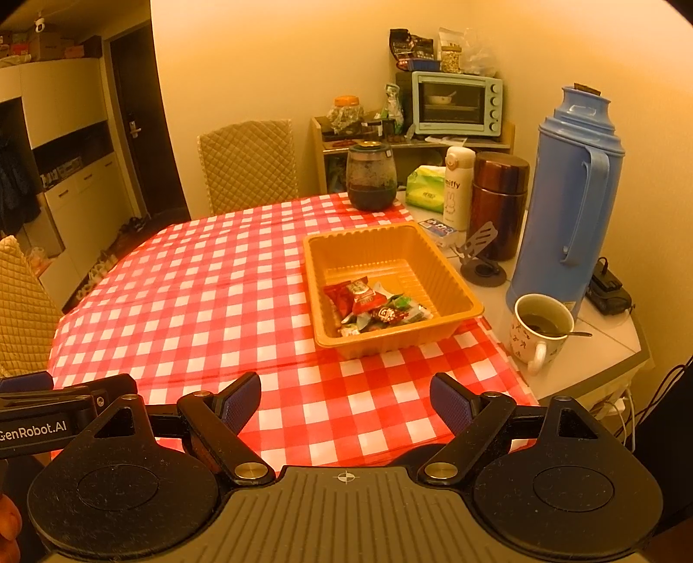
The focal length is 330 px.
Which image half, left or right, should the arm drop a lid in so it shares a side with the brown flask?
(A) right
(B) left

(A) right

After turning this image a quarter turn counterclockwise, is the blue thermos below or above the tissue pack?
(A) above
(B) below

(A) above

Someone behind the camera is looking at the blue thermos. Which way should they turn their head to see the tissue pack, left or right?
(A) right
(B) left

(B) left

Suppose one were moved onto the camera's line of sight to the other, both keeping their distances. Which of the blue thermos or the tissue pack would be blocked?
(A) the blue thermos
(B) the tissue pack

(B) the tissue pack

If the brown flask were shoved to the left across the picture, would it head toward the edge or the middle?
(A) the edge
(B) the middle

(B) the middle

